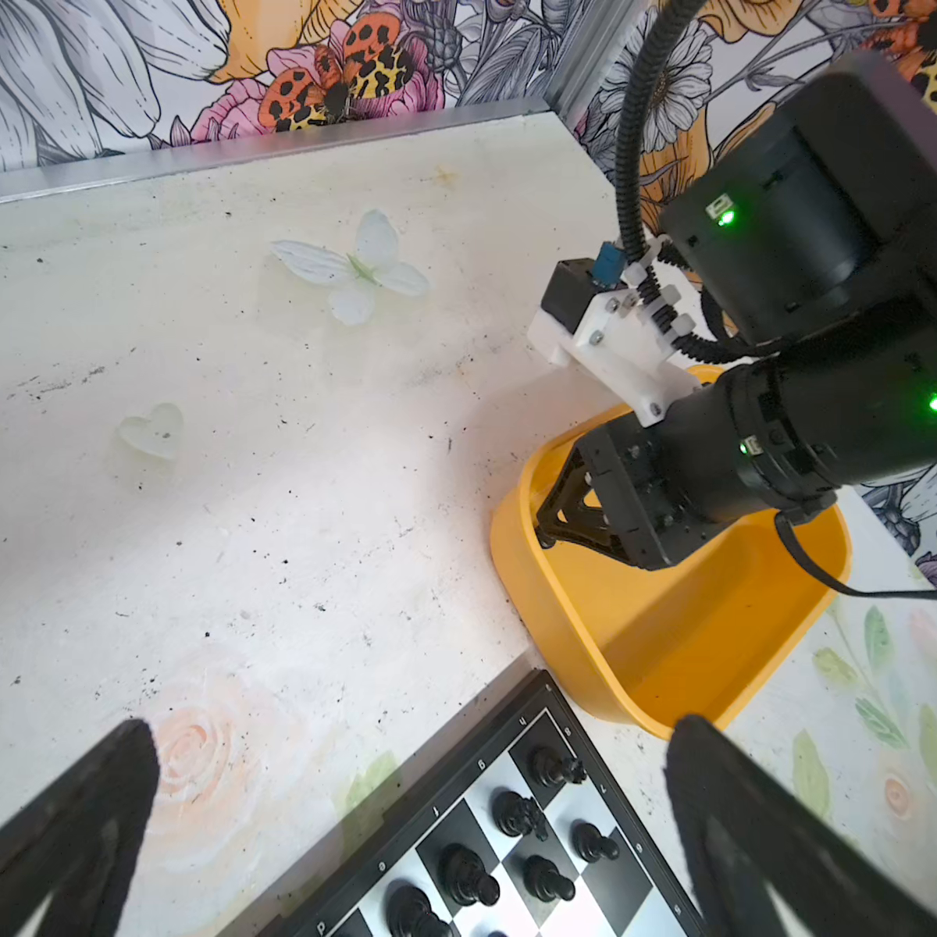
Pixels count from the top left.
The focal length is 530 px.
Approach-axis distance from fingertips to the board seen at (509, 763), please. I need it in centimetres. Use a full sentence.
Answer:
The forward distance from the fingertips along the gripper's pointing direction to the board seen at (509, 763) is 11.5 centimetres.
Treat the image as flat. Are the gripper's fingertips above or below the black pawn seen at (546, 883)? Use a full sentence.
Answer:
In the image, the gripper's fingertips are above the black pawn seen at (546, 883).
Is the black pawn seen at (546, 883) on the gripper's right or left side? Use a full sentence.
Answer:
In this image, the black pawn seen at (546, 883) sits on the gripper's right.
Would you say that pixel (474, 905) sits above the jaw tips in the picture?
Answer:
No.
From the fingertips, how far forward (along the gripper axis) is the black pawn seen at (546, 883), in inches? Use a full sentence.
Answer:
The forward distance from the fingertips along the gripper's pointing direction to the black pawn seen at (546, 883) is 3.0 inches.
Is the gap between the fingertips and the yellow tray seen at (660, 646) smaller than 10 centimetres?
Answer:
no
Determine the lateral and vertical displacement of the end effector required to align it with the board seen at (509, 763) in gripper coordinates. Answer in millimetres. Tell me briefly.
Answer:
Go 51 millimetres right and 172 millimetres down.
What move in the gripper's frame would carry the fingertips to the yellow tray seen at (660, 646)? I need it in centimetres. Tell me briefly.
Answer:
It's 16.6 centimetres right, 17.8 centimetres down and 19.5 centimetres forward.
